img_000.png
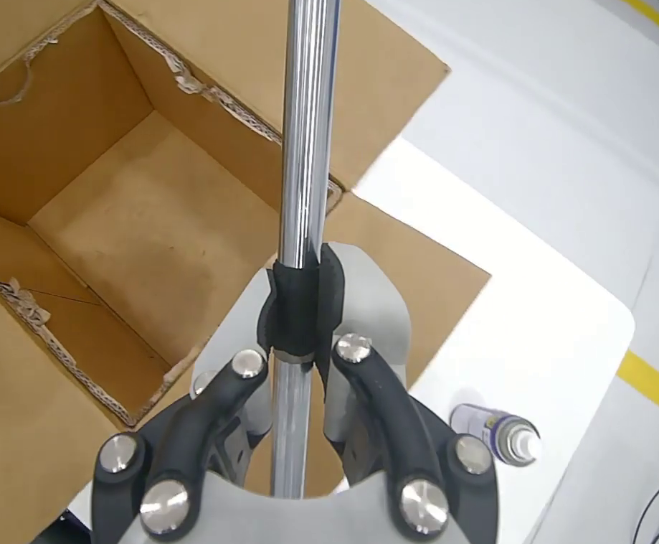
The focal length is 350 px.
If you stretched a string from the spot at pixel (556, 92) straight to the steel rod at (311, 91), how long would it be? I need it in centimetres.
160.8 cm
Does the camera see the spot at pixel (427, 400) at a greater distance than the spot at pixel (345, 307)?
Yes
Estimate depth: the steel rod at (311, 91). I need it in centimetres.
9.7 cm
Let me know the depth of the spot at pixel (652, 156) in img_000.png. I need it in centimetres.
127.8 cm
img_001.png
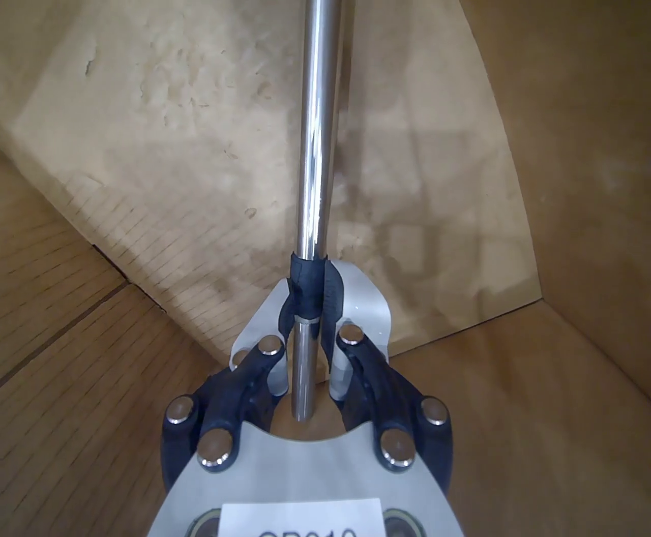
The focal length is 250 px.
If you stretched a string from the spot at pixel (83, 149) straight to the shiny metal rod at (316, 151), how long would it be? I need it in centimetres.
12.8 cm
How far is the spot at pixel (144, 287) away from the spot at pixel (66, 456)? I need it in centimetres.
9.6 cm
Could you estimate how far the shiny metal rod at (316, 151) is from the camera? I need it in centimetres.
9.0 cm
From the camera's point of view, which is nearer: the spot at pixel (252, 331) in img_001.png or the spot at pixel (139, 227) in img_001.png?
The spot at pixel (252, 331) in img_001.png
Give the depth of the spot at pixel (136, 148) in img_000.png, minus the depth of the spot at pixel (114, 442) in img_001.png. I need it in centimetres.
29.7 cm
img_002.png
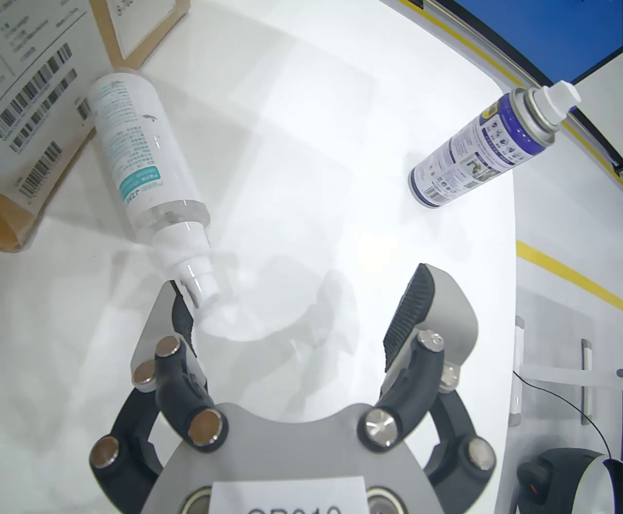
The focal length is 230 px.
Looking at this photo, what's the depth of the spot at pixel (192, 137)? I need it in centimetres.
16.6 cm
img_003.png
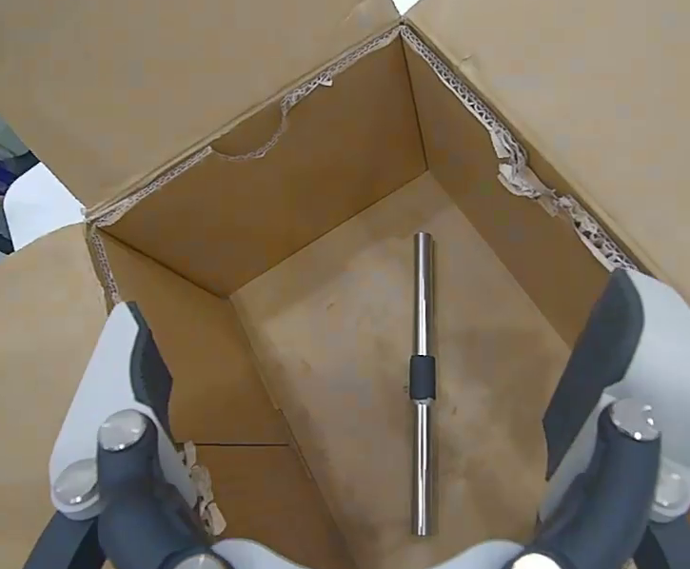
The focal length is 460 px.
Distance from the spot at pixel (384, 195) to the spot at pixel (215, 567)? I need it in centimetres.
36.6 cm
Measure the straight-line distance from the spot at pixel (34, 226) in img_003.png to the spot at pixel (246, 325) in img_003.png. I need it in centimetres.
29.2 cm
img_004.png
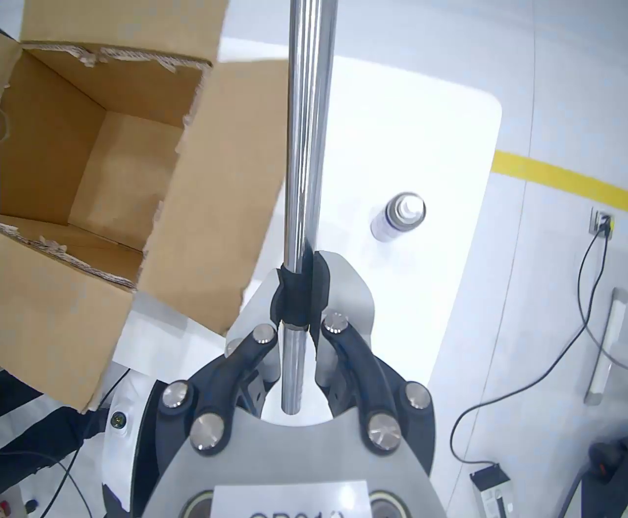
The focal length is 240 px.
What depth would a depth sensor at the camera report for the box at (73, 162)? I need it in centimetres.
38.5 cm
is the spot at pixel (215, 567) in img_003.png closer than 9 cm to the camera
Yes
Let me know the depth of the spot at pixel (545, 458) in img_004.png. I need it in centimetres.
84.6 cm
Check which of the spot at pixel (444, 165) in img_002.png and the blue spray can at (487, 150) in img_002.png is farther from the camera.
The spot at pixel (444, 165) in img_002.png
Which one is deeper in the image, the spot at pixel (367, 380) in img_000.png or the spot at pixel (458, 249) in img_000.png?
The spot at pixel (458, 249) in img_000.png
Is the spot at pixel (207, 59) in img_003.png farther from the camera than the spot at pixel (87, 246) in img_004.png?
No
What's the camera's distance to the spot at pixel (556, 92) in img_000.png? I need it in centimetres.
129.3 cm
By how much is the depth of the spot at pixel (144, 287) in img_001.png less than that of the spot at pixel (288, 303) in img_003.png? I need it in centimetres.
24.0 cm
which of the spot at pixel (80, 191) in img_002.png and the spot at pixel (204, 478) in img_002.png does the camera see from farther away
The spot at pixel (80, 191) in img_002.png
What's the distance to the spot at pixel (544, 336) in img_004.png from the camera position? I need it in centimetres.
86.4 cm
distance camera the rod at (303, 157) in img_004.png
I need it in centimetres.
9.5 cm
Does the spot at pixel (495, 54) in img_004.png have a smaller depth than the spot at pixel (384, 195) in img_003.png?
No
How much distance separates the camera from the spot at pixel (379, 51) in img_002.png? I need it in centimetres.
24.7 cm
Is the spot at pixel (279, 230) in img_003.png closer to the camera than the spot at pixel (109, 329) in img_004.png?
No
